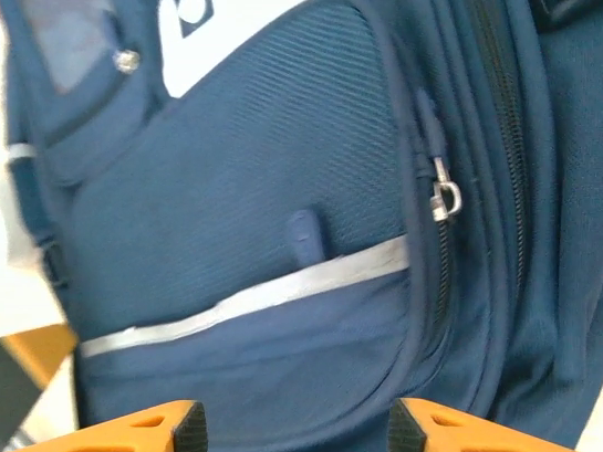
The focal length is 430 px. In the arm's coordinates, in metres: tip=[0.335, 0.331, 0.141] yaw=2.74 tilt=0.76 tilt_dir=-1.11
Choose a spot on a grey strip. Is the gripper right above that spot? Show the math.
Grey strip: pixel (387, 259)
Going straight down, the gripper lands at: (413, 372)
Offset right in the picture ≈ -0.008 m
Offset up in the picture ≈ 0.038 m
Picture right, in the arm's axes = (cos(yaw), sin(yaw)) = (cos(2.74), sin(2.74)) = (-0.920, 0.391)
Picture up, in the arm's axes = (-sin(yaw), cos(yaw)) = (-0.391, -0.920)
Move = offset right * picture right + offset up * picture up = -0.008 * (-0.920, 0.391) + 0.038 * (-0.391, -0.920) = (-0.007, -0.038) m
Goal = tip + move = (0.335, 0.331) + (-0.007, -0.038) = (0.328, 0.293) m
Distance to move = sqrt((-0.007)^2 + (-0.038)^2) = 0.039 m
Lined up (within 0.02 m)? 0.039 >= 0.02, so no
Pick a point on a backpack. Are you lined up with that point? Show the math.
Backpack: pixel (309, 212)
Going straight down, the gripper lands at: (413, 372)
Offset right in the picture ≈ -0.040 m
Offset up in the picture ≈ 0.057 m
Picture right, in the arm's axes = (cos(yaw), sin(yaw)) = (cos(2.74), sin(2.74)) = (-0.920, 0.391)
Picture up, in the arm's axes = (-sin(yaw), cos(yaw)) = (-0.391, -0.920)
Move = offset right * picture right + offset up * picture up = -0.040 * (-0.920, 0.391) + 0.057 * (-0.391, -0.920) = (0.015, -0.068) m
Goal = tip + move = (0.335, 0.331) + (0.015, -0.068) = (0.350, 0.263) m
Distance to move = sqrt(0.015^2 + (-0.068)^2) = 0.070 m
Lined up (within 0.02 m)? 0.070 >= 0.02, so no
